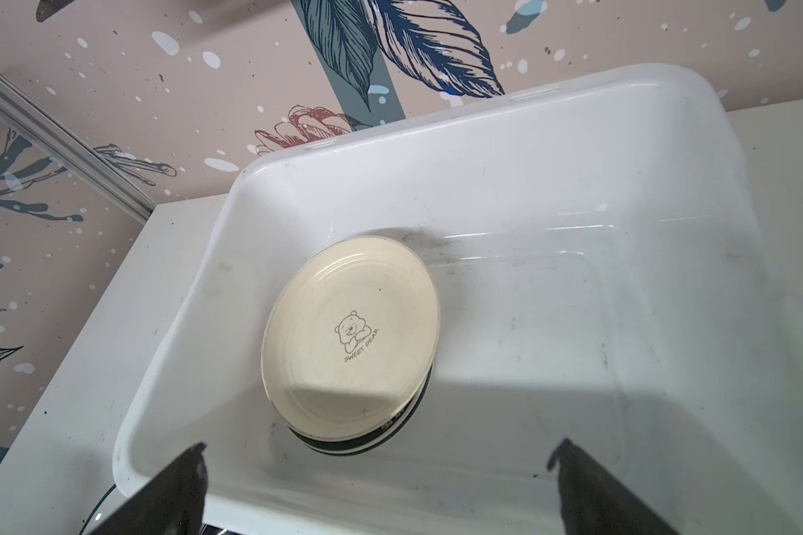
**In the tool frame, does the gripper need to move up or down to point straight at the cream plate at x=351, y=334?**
It's down.

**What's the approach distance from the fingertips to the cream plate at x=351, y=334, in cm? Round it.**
Around 23 cm to go.

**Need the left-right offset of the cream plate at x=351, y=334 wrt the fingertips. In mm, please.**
Around 30 mm to the left.

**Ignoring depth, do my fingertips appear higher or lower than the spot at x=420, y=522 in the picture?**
The fingertips are higher in the picture.

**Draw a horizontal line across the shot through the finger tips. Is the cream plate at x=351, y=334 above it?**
Yes.

